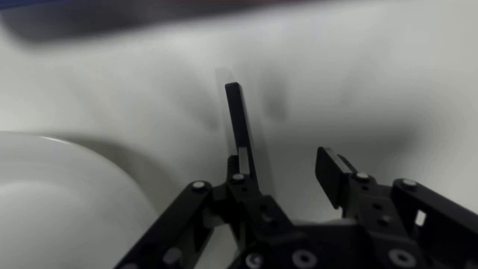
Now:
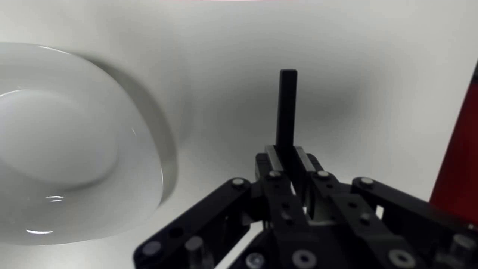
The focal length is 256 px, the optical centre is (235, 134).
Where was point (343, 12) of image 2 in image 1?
[432, 72]
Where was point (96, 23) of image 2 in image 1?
[113, 98]
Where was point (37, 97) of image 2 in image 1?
[32, 190]
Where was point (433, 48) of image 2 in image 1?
out of view
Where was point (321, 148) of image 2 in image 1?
hidden
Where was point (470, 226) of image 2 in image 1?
on the gripper
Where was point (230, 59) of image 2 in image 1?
[282, 135]
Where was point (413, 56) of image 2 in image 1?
out of view
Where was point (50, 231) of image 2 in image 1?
out of view
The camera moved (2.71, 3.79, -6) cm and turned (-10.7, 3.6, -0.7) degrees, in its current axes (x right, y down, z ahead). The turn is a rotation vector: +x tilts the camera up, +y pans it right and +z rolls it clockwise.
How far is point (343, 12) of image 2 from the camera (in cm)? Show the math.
In image 1: (432, 72)
Lens distortion: small
Without the rotation = (432, 72) rotated by (10.7, -3.6, 0.7) degrees = (420, 25)
Shift in x = 420 - 343 = 77 px
Pixels from centre = 420 - 235 = 185 px
Depth = (focal length · move right - pixels from centre · move ahead) / shift = (256 · 2.71 - 185 · (-6)) / 77 = (693.76 - (-1110)) / 77 = 1803.76 / 77 = 23.4 cm
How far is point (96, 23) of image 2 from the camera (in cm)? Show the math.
In image 1: (113, 98)
Lens distortion: small
Without the rotation = (113, 98) rotated by (10.7, -3.6, 0.7) degrees = (87, 43)
Shift in y = 43 - 23 = 20 px
Pixels from centre = 43 - 134 = -91 px
Depth = (focal length · move down - pixels from centre · move ahead) / shift = (256 · 3.79 - (-91) · (-6)) / 20 = (970.24 - 546) / 20 = 424.24 / 20 = 21.2 cm
